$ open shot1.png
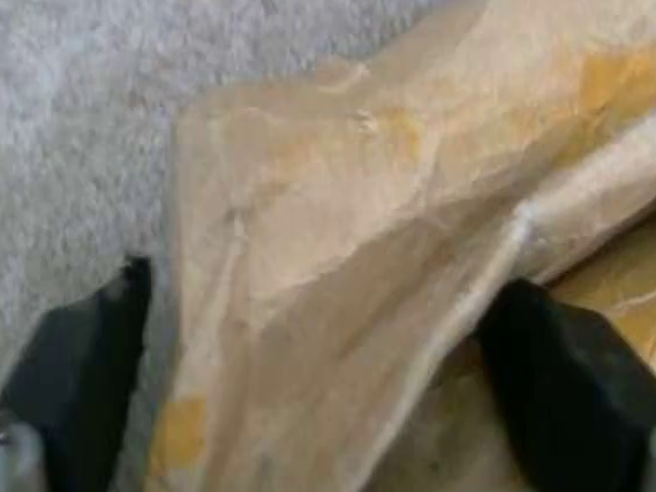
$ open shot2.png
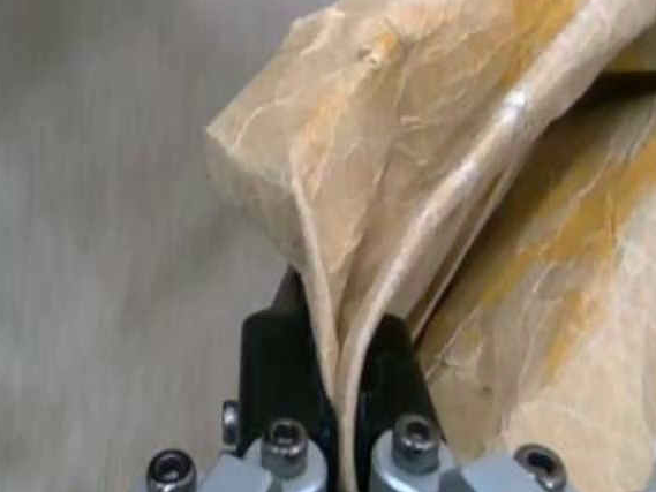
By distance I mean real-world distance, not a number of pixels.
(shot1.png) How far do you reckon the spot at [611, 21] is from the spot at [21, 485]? About 14.2 cm.
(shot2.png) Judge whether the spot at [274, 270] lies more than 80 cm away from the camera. nope
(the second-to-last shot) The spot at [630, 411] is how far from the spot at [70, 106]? Around 13.7 cm, point to point.
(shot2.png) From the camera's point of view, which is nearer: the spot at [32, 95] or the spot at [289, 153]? The spot at [289, 153] is closest.
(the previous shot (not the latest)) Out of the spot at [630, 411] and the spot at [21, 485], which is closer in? The spot at [21, 485] is nearer the lens.
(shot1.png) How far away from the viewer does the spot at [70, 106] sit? It's 14.6 cm away.
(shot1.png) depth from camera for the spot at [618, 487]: The spot at [618, 487] sits about 9.1 cm away.
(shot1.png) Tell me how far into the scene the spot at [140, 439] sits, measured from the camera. Maybe 13.0 cm.
